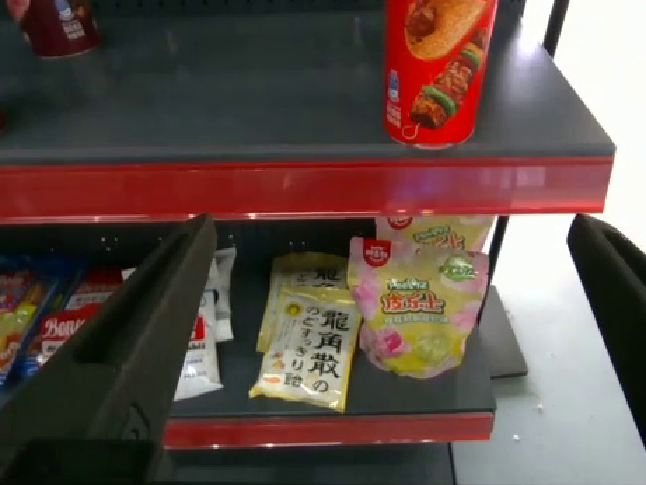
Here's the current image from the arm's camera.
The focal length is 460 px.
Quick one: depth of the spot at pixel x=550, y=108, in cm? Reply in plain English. Measured from the camera, the spot at pixel x=550, y=108 is 34 cm away.
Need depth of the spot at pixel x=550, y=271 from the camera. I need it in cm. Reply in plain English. The spot at pixel x=550, y=271 has a depth from the camera of 150 cm.
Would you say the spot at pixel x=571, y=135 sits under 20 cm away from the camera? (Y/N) N
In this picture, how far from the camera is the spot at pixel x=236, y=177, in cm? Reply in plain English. From the lens, the spot at pixel x=236, y=177 is about 32 cm away.
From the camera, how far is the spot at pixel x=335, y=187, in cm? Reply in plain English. In this image, the depth of the spot at pixel x=335, y=187 is roughly 32 cm.
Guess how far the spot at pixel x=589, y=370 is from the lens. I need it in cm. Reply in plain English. From where the picture was taken, the spot at pixel x=589, y=370 is about 124 cm away.
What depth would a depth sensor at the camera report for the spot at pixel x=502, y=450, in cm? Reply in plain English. The estimated depth of the spot at pixel x=502, y=450 from the camera is 111 cm.
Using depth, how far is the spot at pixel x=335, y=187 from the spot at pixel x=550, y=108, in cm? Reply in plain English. In the real scene, the spot at pixel x=335, y=187 and the spot at pixel x=550, y=108 are separated by 18 cm, point to point.
